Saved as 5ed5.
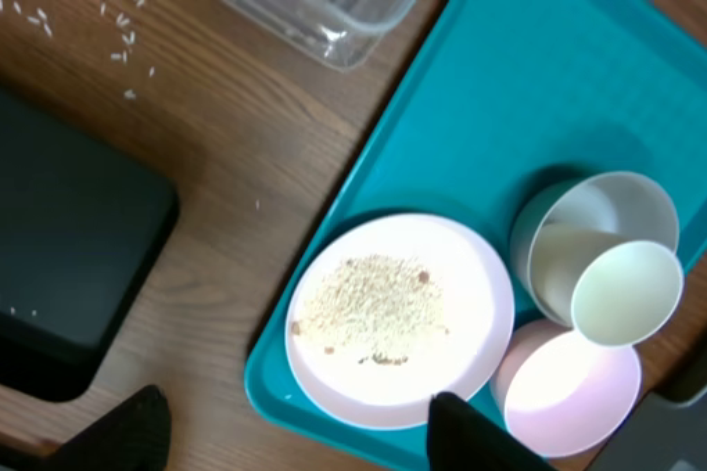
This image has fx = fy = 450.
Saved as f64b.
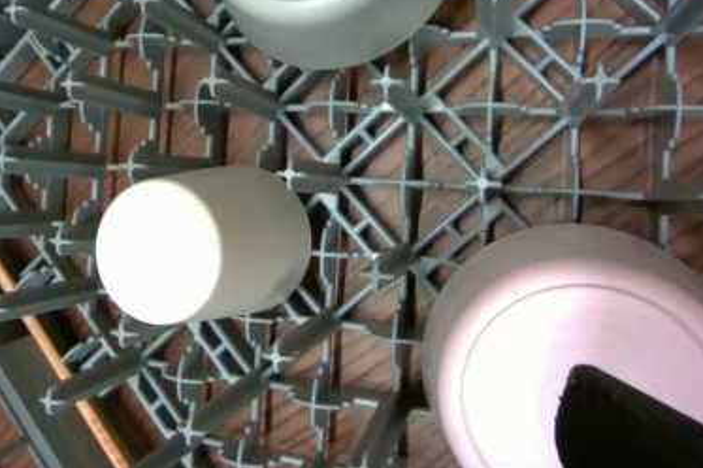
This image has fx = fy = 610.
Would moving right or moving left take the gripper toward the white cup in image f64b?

Left

